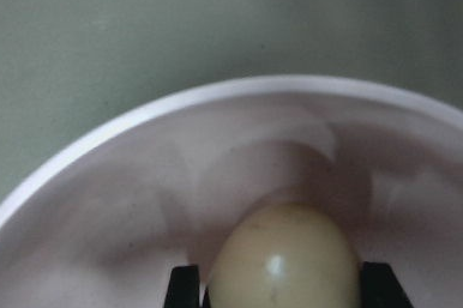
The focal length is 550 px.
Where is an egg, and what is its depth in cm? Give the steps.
Position in the image: (284, 281)
Edges: (208, 294), (359, 294)
Size in the image = 359 - 208 = 151 px
Actual size ≈ 3.9 cm
Distance = focal length × actual size / size in the image = 550 × 3.9 / 151 = 14.2 cm
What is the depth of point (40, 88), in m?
0.175
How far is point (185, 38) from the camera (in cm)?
17.5
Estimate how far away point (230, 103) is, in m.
0.150
